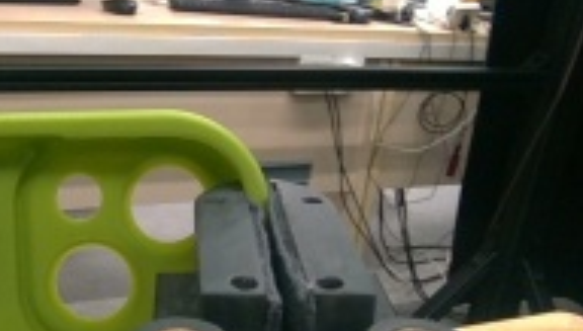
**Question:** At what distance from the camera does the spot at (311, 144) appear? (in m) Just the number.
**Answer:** 1.66

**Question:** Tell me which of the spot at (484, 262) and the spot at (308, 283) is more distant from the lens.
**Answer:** spot at (484, 262)

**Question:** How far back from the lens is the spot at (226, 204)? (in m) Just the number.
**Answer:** 0.11

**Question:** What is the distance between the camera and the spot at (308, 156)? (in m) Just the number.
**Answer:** 1.67

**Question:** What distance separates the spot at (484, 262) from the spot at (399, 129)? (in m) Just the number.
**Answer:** 0.39

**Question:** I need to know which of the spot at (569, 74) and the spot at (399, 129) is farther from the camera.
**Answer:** spot at (399, 129)

